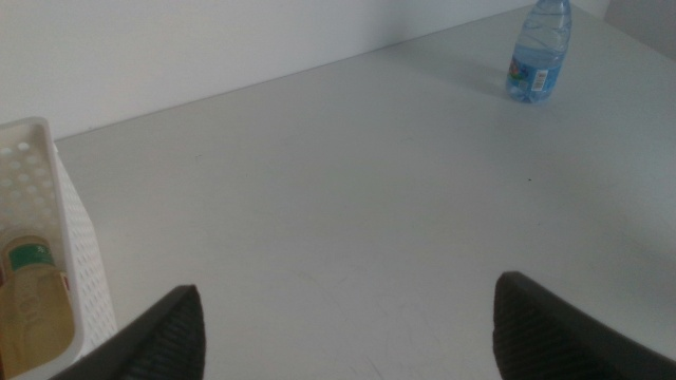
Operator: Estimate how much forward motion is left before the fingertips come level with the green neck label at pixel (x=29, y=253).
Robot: 0.279m
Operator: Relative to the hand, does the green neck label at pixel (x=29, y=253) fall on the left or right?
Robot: left
